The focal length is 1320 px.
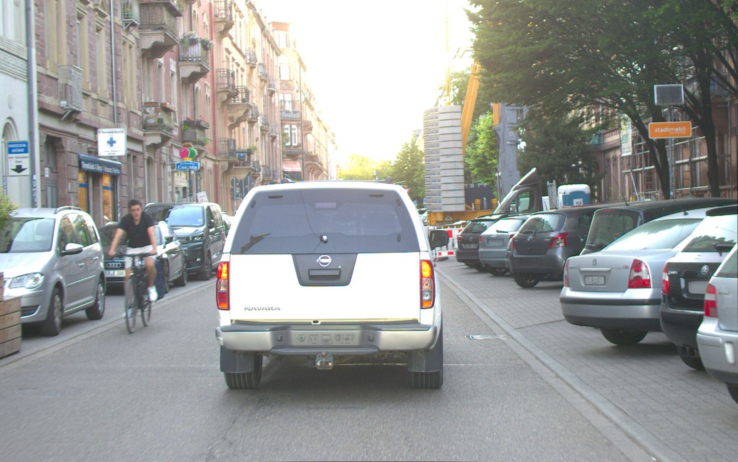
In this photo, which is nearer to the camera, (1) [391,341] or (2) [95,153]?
(1) [391,341]

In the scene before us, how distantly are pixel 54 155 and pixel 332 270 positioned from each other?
74.7 ft

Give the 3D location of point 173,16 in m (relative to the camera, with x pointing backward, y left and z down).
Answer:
(-46.12, 6.77, -7.29)

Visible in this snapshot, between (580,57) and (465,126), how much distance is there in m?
18.3

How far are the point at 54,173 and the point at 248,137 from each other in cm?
4626

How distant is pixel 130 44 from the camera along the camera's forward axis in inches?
1629

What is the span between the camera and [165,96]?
4848cm

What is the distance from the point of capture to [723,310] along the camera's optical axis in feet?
29.2

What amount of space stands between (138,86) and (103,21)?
500 cm

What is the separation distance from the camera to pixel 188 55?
5452cm

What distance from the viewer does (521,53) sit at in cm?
3086

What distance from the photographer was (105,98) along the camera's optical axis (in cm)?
3809

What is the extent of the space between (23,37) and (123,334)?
1515 cm

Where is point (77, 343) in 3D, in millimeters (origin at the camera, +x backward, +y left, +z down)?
(-15555, 3409, 1379)

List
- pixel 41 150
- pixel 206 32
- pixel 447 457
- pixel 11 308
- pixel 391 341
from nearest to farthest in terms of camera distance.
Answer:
pixel 447 457 → pixel 391 341 → pixel 11 308 → pixel 41 150 → pixel 206 32

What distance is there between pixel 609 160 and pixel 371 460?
62.1 meters

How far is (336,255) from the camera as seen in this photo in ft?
32.9

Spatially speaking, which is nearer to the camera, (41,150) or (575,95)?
(41,150)

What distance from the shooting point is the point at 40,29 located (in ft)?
102

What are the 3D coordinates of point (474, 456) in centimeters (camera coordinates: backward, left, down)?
(-810, -66, 141)

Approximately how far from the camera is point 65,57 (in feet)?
109

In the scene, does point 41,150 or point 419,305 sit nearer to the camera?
point 419,305

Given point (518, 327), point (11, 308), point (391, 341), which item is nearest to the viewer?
point (391, 341)
